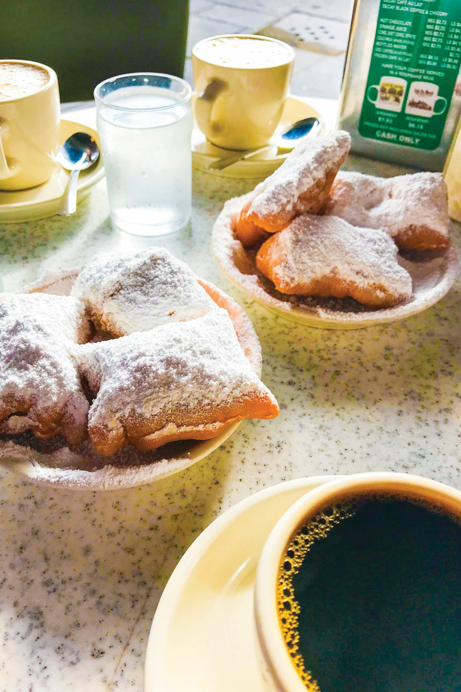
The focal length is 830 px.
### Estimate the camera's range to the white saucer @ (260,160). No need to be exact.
Roughly 0.65 metres.

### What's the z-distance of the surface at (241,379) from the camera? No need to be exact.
Roughly 0.43 metres.

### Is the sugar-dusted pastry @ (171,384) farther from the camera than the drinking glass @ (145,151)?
No.

